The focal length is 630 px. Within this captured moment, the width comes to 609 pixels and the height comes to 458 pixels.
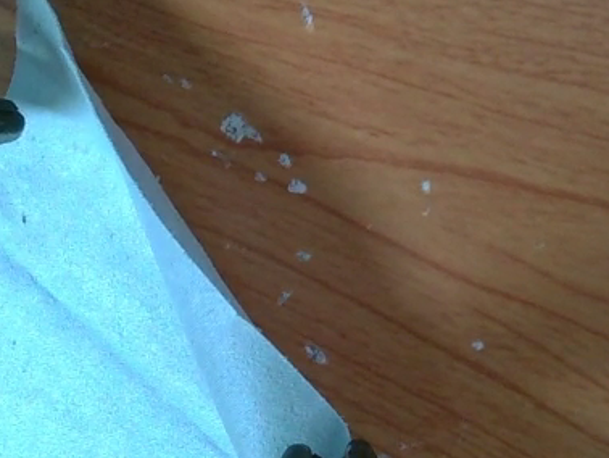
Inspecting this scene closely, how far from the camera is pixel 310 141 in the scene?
0.118 meters

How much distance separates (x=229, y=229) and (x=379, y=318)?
1.34 inches

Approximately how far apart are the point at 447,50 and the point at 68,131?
0.261 feet

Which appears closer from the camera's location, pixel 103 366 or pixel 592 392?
pixel 592 392

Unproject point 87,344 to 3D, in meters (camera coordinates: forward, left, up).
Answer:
(0.136, 0.047, -0.025)

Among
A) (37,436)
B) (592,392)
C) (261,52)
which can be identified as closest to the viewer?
(592,392)

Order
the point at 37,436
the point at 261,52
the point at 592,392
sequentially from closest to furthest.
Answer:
the point at 592,392, the point at 261,52, the point at 37,436

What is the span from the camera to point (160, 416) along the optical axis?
5.13 inches

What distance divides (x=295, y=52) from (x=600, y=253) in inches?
2.53

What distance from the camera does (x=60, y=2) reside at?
0.138 m

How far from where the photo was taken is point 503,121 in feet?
0.346

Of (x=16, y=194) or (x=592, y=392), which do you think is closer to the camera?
(x=592, y=392)

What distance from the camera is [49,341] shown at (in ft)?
0.459

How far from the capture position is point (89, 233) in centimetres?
13.4

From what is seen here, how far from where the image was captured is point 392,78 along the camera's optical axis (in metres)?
0.112

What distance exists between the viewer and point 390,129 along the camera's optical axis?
4.42 inches

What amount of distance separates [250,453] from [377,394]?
0.026 m

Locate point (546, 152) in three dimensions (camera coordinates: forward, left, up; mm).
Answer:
(103, -40, 13)

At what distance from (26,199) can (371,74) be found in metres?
0.080

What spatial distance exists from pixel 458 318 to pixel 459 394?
13 millimetres

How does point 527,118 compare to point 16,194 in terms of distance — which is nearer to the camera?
point 527,118

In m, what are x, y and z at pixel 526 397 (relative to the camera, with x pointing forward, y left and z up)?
(0.105, -0.037, -0.028)

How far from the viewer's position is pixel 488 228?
0.349 feet
